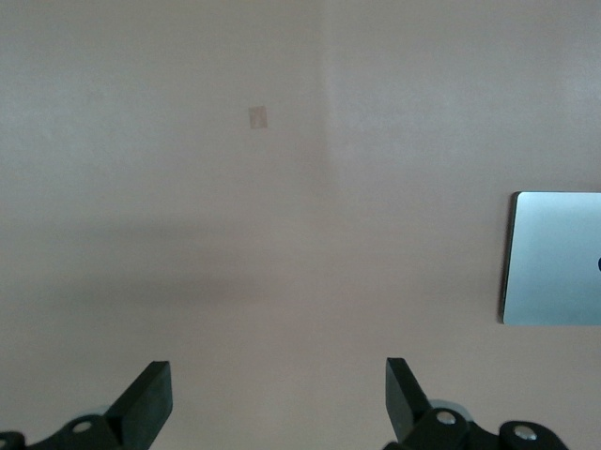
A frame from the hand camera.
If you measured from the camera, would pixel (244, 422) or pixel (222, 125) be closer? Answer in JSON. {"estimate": "pixel (222, 125)"}
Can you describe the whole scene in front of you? I'm looking at a mostly empty, pale beige-grey surface with soft reflections and a small tan square mark on it. A closed, silvery laptop is partly visible on the right. My two black gripper fingers reach in from the bottom of the view.
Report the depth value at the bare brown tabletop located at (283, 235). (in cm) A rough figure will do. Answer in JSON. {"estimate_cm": 54}
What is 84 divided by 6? 14
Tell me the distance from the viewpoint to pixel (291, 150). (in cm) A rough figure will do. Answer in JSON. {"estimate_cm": 52}
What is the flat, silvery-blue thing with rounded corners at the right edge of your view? It looks like a closed laptop, partly cut off by the edge of the view.
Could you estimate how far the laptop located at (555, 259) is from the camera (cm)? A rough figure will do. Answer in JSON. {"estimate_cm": 55}
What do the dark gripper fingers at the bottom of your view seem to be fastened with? Metal screws or bolts
